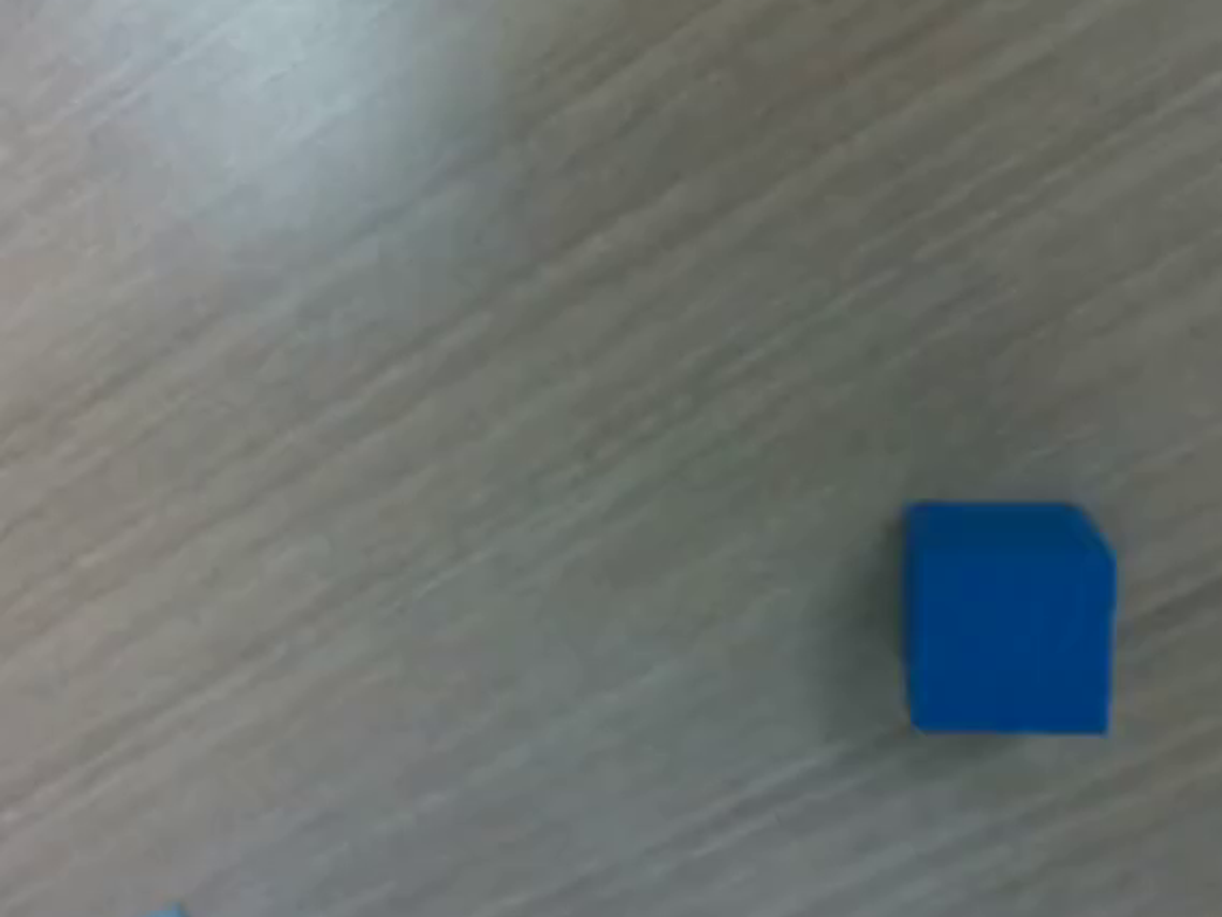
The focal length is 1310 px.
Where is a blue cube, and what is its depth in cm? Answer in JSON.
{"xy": [1010, 600], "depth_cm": 17.0}
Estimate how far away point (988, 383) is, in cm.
18.8
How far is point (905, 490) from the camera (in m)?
0.194
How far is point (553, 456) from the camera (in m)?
0.197
